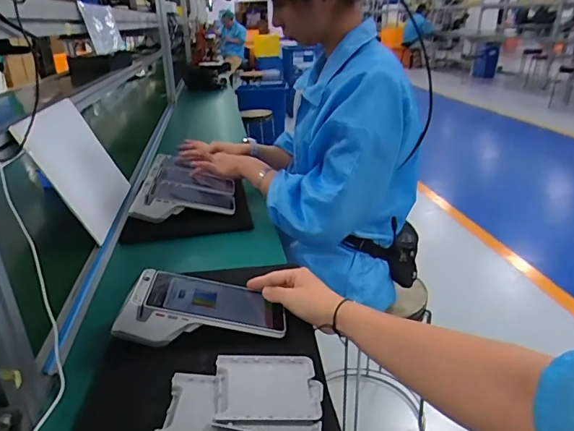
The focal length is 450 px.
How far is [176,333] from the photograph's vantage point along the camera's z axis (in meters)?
0.528

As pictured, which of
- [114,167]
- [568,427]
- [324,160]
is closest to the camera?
[568,427]

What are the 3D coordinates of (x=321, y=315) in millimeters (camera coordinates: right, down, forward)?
(40, 115, 515)

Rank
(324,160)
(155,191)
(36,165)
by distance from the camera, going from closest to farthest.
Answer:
(36,165)
(324,160)
(155,191)

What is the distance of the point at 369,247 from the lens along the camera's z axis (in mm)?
940

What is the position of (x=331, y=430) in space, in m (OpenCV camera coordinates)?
(0.040, 0.196, 0.410)

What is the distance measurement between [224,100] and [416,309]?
1.646 meters

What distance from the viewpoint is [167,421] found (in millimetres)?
423

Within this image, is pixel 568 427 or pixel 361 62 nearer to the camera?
pixel 568 427

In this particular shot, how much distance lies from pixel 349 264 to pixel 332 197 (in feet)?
0.688

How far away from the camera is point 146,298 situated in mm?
511

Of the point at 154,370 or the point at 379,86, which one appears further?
the point at 379,86

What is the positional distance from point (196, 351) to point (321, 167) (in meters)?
0.422

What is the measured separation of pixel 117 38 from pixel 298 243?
2.150ft

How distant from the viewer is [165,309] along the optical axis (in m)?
0.504

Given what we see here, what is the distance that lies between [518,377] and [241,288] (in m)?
0.334

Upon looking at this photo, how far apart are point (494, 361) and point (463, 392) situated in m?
0.036

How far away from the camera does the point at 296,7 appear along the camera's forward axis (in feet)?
2.656

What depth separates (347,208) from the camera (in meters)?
0.820

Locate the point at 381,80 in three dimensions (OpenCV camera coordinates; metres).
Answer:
(0.160, -0.228, 0.764)

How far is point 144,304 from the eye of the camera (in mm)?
500

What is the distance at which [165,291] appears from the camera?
54.2cm

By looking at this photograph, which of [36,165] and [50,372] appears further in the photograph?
[36,165]
